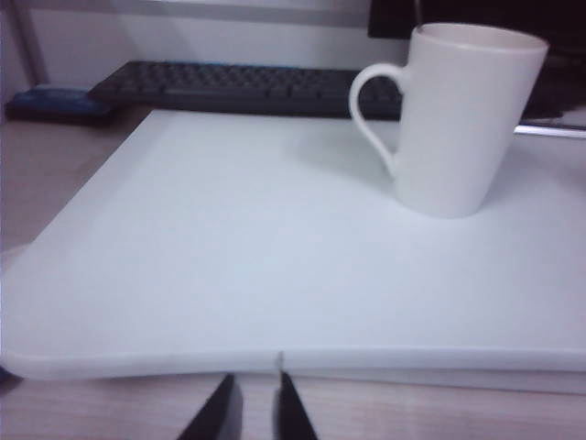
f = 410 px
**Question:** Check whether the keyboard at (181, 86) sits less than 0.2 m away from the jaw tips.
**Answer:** no

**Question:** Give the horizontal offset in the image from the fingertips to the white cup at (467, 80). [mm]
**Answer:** right: 108 mm

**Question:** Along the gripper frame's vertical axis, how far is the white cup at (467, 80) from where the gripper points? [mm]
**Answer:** up: 31 mm

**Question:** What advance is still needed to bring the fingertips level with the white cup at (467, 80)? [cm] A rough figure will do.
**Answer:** 20 cm

